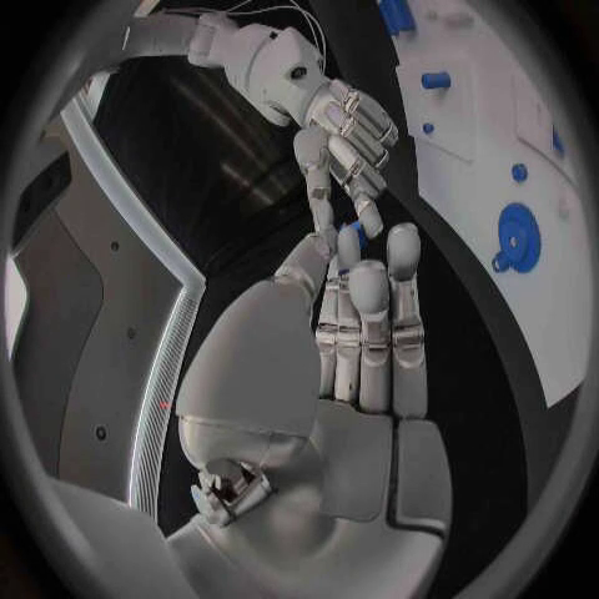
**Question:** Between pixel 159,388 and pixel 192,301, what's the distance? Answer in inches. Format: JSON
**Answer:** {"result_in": 33.3}

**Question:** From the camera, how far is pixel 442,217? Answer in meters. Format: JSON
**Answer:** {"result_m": 0.242}

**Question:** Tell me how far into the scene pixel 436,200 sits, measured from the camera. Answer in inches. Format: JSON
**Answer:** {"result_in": 9.4}

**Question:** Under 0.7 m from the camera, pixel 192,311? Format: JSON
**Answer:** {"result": false}

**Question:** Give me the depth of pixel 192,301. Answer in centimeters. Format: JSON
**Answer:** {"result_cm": 160.7}

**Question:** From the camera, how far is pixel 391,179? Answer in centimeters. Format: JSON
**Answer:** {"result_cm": 41.6}

